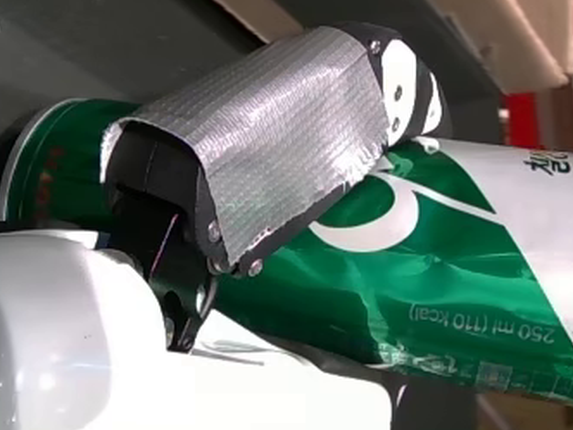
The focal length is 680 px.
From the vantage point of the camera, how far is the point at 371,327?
0.115 meters

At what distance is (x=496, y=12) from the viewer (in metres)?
0.222

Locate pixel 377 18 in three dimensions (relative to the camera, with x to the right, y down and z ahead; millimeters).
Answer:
(32, -69, 231)

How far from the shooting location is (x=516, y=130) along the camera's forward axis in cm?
127.4

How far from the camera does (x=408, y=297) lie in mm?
112

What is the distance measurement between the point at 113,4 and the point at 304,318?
0.126m

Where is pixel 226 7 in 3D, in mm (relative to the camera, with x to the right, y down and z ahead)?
(-21, -73, 233)

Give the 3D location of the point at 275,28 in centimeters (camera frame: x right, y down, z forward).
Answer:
(-0.4, -6.8, 24.2)

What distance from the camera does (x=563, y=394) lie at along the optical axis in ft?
0.364

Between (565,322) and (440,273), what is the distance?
2.1cm

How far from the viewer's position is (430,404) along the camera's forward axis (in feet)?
1.104

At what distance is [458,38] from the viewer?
23.8 centimetres

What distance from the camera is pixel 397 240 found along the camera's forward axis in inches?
4.50

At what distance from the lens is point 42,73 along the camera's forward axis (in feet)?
0.586

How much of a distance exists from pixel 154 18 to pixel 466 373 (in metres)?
0.150

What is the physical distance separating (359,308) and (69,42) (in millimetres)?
120

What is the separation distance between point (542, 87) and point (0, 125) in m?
0.198
